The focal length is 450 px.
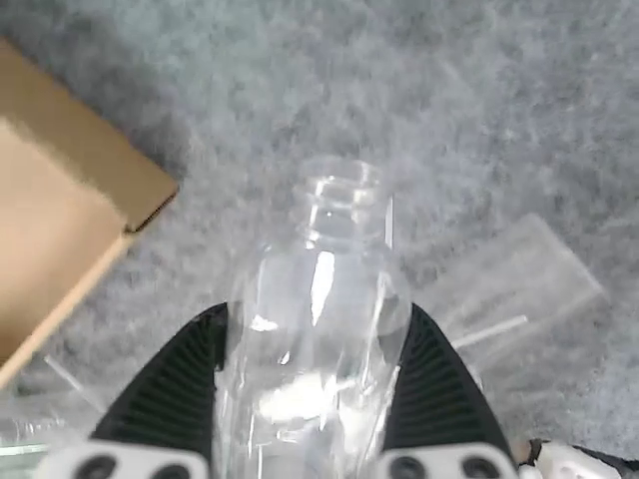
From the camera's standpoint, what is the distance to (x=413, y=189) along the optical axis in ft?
0.636

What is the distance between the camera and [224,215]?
20.1cm

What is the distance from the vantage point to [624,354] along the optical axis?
0.229m

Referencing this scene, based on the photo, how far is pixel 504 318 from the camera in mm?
222

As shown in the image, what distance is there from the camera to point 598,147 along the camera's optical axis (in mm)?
184

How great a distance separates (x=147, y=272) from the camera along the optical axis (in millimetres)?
215

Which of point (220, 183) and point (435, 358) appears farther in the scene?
point (220, 183)

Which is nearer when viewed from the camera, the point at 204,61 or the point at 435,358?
the point at 435,358

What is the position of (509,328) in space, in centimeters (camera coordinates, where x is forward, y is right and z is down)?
(22.4, 9.0, 4.4)

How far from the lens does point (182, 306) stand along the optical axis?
224 mm

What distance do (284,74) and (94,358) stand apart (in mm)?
178

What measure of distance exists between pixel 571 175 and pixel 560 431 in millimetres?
152

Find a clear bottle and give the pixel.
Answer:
[319, 289]

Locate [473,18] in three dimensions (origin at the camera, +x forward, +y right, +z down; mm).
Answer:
(165, 53, -81)

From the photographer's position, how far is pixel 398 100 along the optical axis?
178 millimetres

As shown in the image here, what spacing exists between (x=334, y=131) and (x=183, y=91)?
0.062m

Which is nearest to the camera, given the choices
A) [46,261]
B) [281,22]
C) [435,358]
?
[435,358]

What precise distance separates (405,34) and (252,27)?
0.187 ft

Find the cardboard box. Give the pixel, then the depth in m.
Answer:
(60, 221), 0.204 m
